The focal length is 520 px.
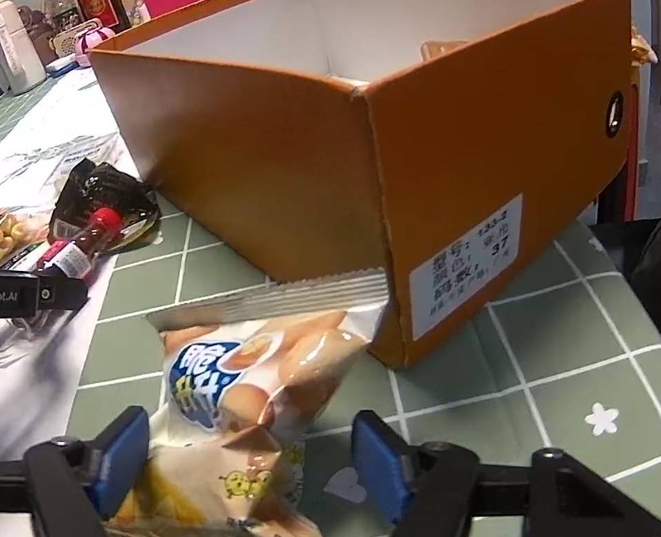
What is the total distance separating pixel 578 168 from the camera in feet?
0.772

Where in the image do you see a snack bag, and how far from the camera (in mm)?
(251, 383), 127 mm

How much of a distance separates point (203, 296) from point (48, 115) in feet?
1.870

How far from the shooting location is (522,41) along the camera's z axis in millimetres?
167

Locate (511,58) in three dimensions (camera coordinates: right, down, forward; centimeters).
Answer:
(6.6, -7.4, 16.6)

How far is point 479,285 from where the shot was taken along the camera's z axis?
211 millimetres

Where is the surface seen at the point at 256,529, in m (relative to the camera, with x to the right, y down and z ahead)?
(-0.016, 0.060, 0.109)

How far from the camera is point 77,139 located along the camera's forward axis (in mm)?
521

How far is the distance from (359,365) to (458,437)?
0.174 ft

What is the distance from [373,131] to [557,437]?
12.2cm

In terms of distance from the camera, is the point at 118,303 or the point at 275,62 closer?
the point at 118,303

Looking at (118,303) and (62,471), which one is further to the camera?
(118,303)

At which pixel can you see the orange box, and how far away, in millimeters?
[294,161], 179 millimeters

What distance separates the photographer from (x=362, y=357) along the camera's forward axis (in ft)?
0.699

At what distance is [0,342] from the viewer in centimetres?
26.6

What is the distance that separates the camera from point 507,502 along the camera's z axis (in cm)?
8.8

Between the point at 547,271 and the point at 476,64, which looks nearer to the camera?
the point at 476,64

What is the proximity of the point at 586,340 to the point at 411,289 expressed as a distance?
8.4cm

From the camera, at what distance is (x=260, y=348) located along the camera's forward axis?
0.138 m
